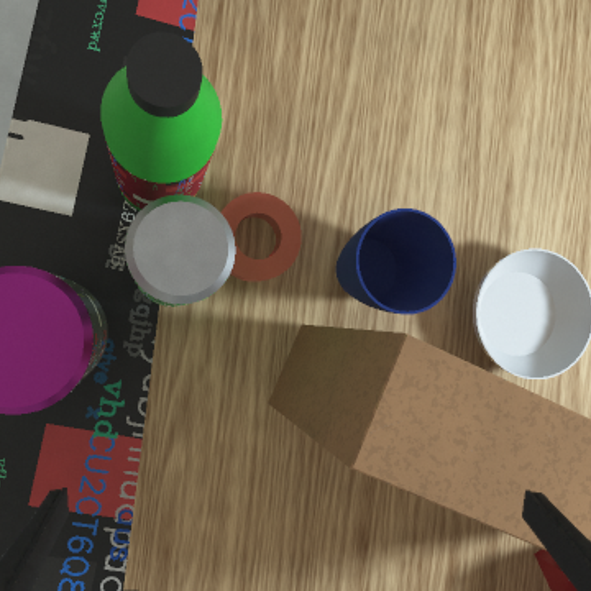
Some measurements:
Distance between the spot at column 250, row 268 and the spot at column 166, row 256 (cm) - 12.9 cm
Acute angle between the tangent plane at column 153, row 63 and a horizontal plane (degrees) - 0°
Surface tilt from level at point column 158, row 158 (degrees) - 66°
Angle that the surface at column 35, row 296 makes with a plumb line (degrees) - 90°
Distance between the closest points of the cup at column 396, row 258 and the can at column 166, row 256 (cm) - 8.1 cm
